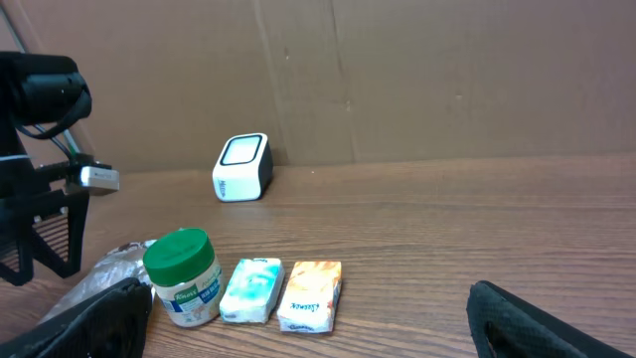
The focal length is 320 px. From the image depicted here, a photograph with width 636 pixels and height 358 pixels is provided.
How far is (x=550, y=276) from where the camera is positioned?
31.5 centimetres

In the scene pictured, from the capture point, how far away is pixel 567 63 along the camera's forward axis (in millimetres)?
476

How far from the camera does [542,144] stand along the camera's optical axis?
0.536 metres

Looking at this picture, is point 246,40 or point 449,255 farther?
point 246,40

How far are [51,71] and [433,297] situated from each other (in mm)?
450

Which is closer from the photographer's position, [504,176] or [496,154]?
[504,176]

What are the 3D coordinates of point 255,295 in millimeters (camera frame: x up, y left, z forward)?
(-120, 60, 328)

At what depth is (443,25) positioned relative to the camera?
50.4 cm

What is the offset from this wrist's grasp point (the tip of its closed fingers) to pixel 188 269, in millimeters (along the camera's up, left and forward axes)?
(-54, 122, 216)

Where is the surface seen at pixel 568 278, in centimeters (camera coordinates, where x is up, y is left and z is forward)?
(-9.8, -24.5, 30.8)

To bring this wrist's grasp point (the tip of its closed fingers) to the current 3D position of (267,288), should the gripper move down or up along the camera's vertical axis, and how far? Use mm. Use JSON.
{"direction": "down", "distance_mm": 81}

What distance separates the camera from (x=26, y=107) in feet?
1.009

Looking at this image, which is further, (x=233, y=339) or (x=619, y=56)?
(x=619, y=56)

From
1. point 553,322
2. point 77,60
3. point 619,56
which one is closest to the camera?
point 553,322

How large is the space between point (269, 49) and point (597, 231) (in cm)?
56.4

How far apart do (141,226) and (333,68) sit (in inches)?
17.62

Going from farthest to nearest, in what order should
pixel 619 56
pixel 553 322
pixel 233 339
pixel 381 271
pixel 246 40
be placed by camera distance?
pixel 246 40 → pixel 619 56 → pixel 381 271 → pixel 233 339 → pixel 553 322

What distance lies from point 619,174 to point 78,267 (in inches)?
26.52

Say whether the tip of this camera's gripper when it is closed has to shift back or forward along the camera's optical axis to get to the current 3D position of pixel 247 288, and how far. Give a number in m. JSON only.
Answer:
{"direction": "forward", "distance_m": 0.243}

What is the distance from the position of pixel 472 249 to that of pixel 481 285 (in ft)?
1.034

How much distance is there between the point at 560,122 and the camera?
0.513 meters

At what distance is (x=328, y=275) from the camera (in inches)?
13.08

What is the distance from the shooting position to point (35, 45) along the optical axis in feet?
2.609

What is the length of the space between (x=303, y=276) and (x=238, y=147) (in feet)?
1.155

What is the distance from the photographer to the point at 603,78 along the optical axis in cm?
47.1

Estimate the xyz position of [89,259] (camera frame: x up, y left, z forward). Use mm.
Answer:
(-128, 355, 503)

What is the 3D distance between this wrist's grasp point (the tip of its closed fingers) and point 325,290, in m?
0.233
